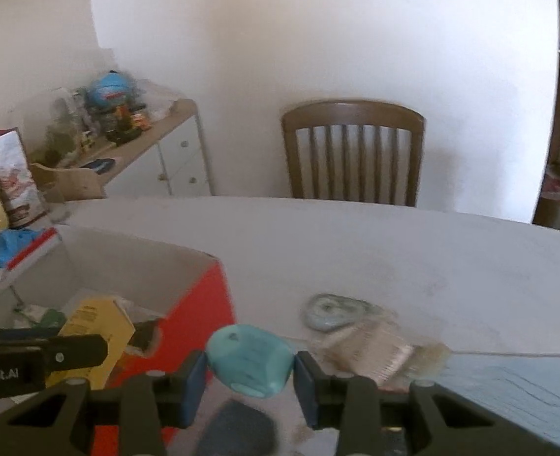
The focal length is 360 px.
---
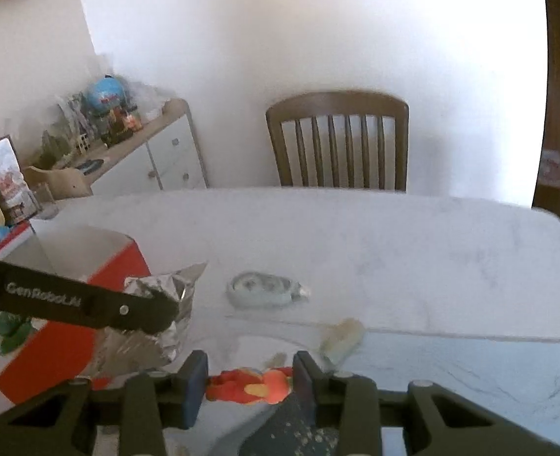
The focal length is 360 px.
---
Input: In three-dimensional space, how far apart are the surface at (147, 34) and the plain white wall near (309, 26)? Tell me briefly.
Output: Roughly 51.9 cm in a straight line.
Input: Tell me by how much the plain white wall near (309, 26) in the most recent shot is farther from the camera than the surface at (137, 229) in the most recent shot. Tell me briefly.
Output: Around 37.7 cm deeper.
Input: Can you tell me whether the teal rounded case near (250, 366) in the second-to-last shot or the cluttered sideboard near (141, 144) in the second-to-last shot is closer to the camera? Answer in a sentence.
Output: I'd say the teal rounded case.
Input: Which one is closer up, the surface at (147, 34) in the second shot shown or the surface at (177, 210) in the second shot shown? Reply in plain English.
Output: The surface at (177, 210) in the second shot shown, I think.
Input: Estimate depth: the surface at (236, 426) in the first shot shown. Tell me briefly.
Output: About 26.2 cm from the camera.
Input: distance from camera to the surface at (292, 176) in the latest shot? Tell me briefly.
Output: Depth: 113.2 cm.
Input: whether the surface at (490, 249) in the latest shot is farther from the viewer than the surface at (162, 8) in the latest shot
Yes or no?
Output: No.
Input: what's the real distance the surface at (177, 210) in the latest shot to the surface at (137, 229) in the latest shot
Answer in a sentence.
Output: I get 7.2 cm.
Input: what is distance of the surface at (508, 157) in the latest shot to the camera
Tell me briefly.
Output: Approximately 98.8 cm.
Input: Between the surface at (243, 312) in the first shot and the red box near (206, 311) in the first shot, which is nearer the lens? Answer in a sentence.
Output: The red box near (206, 311) in the first shot is nearer the lens.
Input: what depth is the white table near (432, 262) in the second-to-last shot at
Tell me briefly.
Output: Estimated at 41.7 cm.
